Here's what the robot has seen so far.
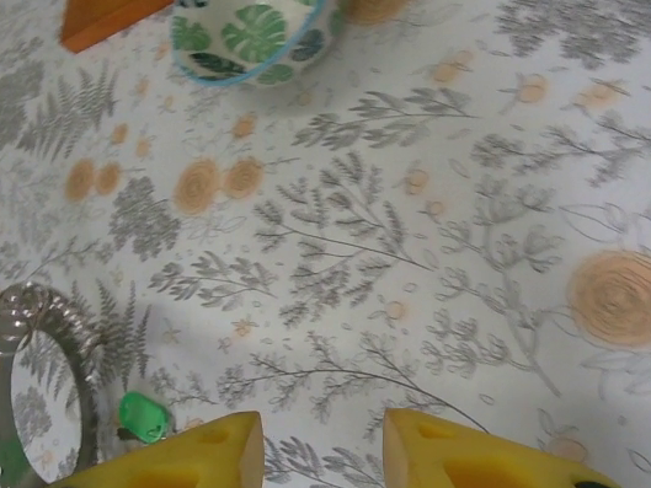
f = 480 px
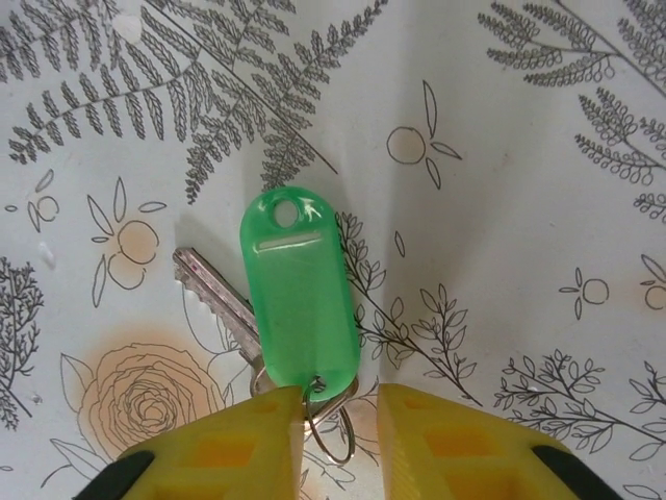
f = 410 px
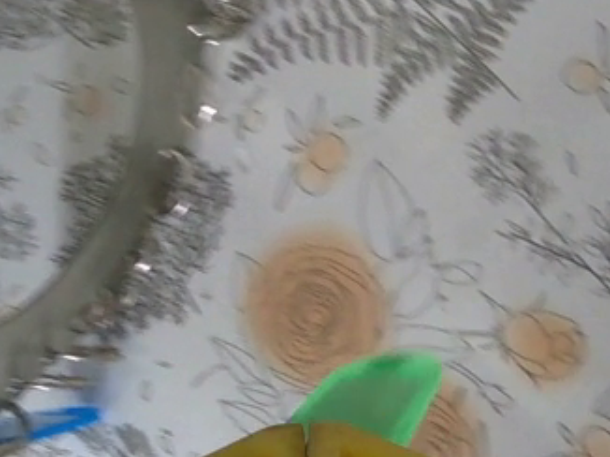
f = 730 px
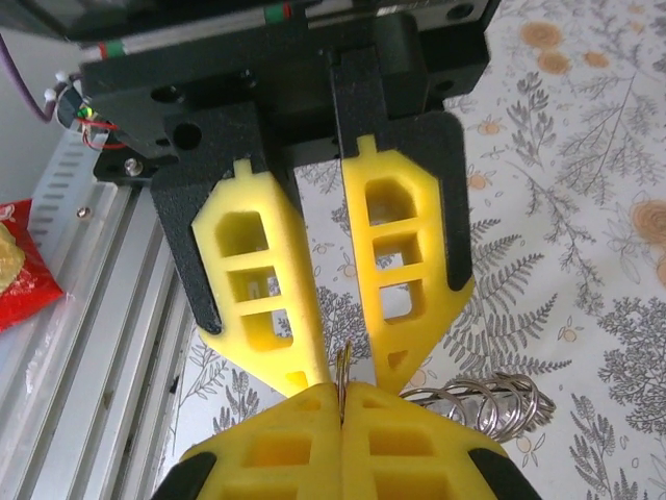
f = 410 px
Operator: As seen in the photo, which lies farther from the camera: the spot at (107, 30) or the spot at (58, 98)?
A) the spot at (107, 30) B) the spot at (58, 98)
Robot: B)
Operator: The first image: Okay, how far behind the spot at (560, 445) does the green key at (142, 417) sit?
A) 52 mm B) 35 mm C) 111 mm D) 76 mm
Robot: C)
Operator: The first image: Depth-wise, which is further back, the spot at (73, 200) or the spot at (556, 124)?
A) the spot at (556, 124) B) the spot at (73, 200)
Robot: B)
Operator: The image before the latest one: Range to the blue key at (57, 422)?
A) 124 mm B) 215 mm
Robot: B)
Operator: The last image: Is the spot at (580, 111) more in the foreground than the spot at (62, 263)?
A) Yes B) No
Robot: B)
